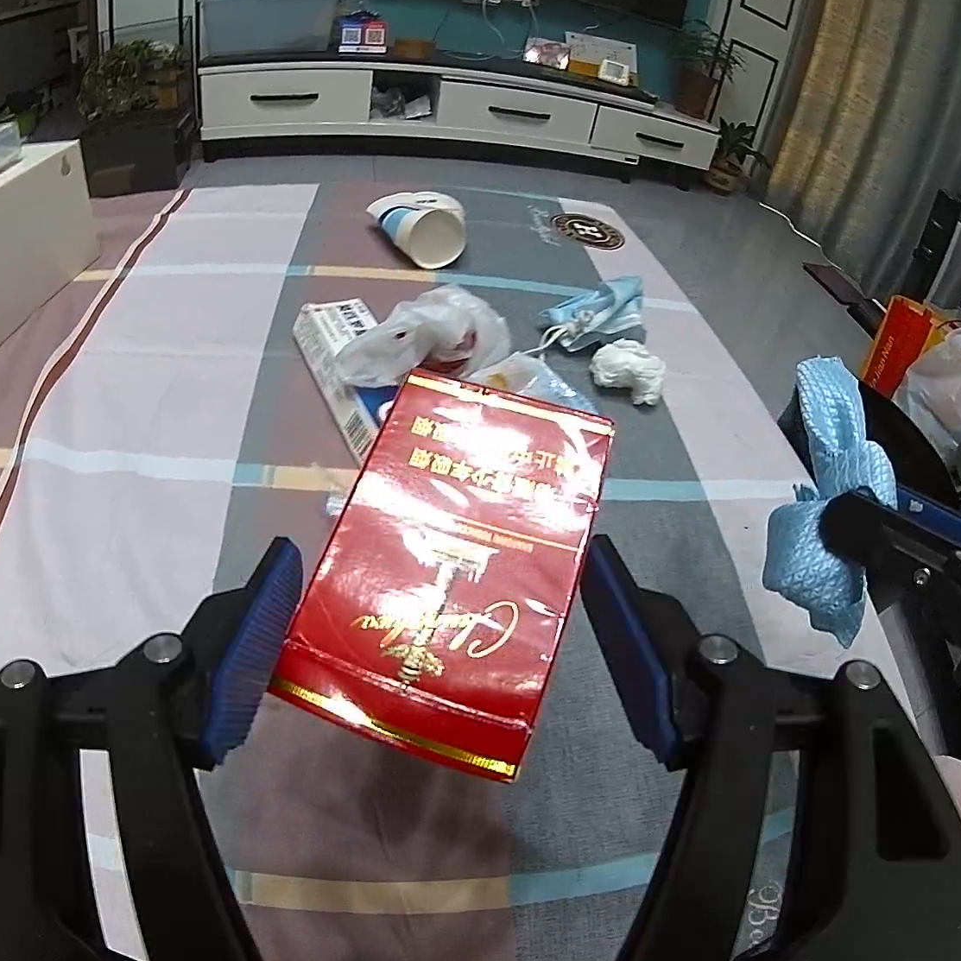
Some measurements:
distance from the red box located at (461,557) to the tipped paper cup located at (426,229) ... 35.4 cm
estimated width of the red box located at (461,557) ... 5.5 cm
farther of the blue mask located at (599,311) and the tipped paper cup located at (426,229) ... the tipped paper cup
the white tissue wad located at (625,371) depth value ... 33.4 cm
